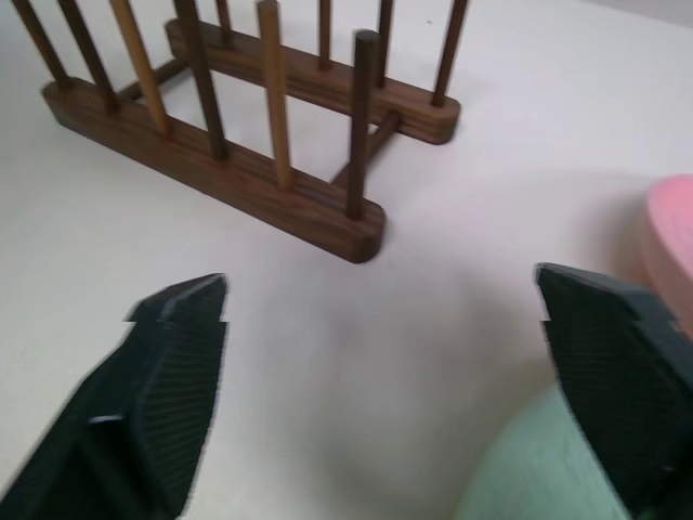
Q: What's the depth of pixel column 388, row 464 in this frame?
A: Roughly 0.145 metres
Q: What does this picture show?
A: A robot gripper's two dark fingers are over a white surface with a wooden rack, a pale green object and a pink object partly in view.
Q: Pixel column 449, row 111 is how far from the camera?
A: Roughly 0.238 metres
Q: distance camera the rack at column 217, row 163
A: Roughly 0.211 metres
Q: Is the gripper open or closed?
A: It is open.
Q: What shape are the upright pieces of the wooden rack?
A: They are thin, straight, rounded rods.
